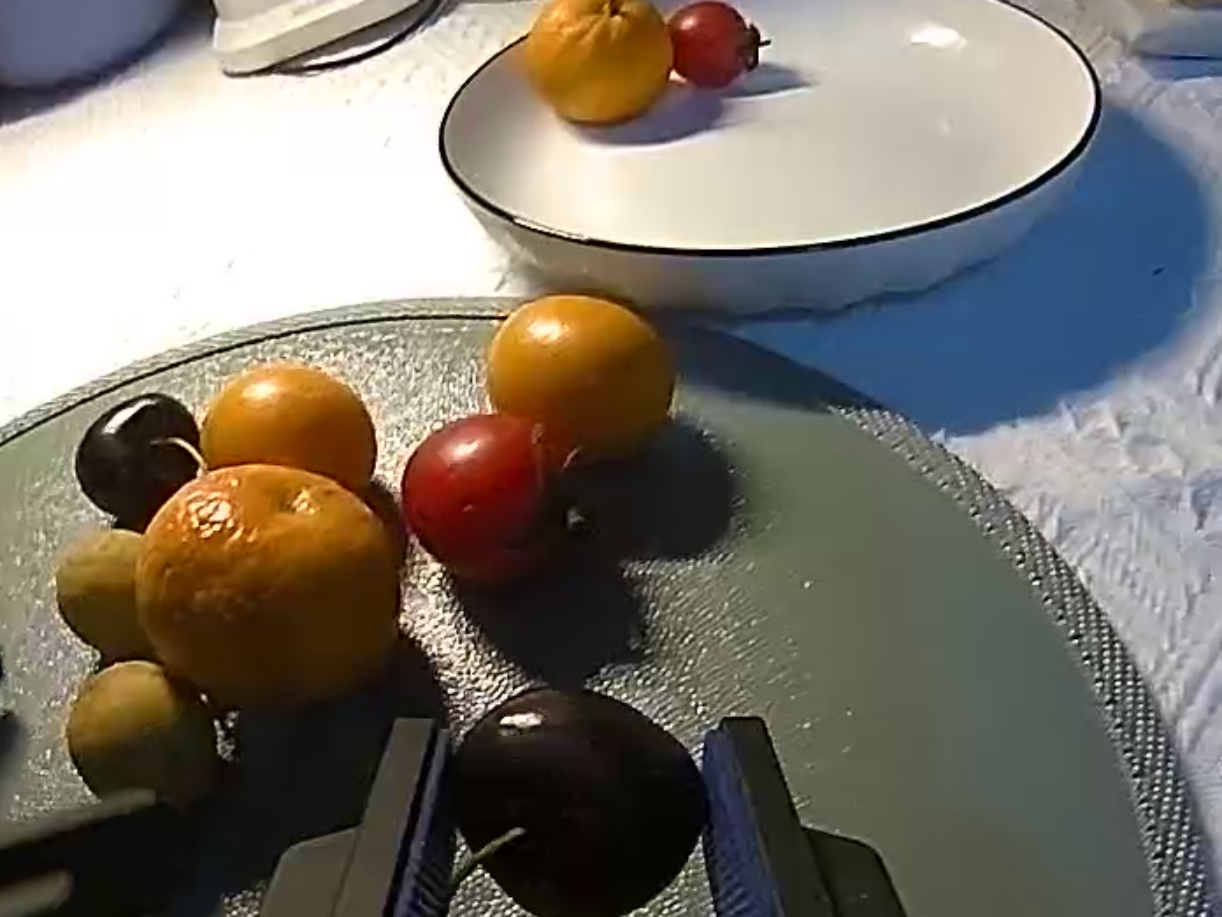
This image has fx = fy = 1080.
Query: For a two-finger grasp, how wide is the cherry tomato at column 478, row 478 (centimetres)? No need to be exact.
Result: Maybe 3 cm.
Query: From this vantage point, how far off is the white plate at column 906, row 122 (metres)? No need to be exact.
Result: The depth is 0.29 m.
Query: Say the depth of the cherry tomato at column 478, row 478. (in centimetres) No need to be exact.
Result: The camera is 18 cm from the cherry tomato at column 478, row 478.
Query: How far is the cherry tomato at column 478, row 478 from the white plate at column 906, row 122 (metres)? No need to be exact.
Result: 0.19 m or so.
